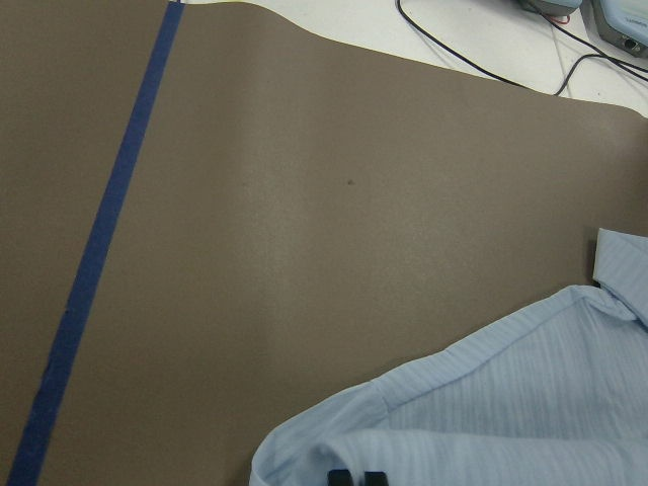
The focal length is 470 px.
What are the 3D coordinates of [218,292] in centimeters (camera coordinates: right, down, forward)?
(-5.0, 2.2, 22.2)

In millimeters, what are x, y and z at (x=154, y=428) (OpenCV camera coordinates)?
(-68, 74, 189)

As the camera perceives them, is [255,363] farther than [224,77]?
No

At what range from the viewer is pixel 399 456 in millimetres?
184

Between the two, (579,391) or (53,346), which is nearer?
(53,346)

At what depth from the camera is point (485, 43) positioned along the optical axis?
546 millimetres

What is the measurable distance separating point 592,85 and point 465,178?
383 millimetres

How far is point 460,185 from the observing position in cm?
29.0

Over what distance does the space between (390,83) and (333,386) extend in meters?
0.206

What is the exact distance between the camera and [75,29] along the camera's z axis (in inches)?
10.77

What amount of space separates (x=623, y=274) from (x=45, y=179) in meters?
0.322

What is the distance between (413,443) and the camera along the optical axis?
19.0 cm

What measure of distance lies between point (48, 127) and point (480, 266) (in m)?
0.242

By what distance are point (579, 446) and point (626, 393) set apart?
0.192 feet

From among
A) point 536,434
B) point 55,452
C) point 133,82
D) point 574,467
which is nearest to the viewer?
point 55,452

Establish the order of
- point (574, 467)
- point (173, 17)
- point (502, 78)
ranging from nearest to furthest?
point (574, 467)
point (173, 17)
point (502, 78)

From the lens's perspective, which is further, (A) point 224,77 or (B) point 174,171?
(A) point 224,77

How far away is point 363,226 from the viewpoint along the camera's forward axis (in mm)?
259

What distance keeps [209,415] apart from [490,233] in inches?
7.27

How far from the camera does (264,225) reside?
24.4 cm

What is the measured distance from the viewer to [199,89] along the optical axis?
0.275 meters

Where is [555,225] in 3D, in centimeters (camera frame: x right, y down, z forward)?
(14.4, -1.3, 29.4)

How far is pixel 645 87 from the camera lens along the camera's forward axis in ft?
1.923
